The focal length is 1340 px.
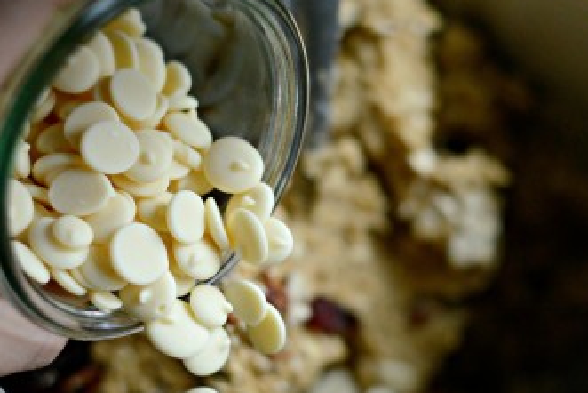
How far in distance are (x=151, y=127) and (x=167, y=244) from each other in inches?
1.5

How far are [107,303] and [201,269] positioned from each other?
0.03 m

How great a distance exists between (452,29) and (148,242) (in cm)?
31

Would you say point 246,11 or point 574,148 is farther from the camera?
point 574,148

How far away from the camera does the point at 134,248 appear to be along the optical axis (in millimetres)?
435

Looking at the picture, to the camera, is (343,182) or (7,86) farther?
(343,182)

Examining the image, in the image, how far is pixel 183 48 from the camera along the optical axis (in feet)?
1.56

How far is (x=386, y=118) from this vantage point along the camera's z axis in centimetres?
63

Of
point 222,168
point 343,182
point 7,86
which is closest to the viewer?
point 7,86

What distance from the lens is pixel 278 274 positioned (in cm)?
57

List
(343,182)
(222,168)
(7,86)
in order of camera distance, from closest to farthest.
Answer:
(7,86)
(222,168)
(343,182)

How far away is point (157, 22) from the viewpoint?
47 centimetres

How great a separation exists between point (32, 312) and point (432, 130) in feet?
1.06

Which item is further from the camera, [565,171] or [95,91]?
[565,171]

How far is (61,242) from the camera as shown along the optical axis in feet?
1.40

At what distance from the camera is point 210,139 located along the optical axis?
0.46m

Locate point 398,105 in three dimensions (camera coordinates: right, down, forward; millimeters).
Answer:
(50, -43, 638)

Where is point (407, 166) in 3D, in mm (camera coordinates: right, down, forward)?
(55, -15, 642)

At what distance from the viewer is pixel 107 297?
0.44 metres

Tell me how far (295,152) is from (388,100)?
173 millimetres

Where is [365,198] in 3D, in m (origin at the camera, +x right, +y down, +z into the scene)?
(0.03, 0.00, 0.63)

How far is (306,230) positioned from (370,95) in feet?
0.24

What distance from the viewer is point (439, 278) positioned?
670mm
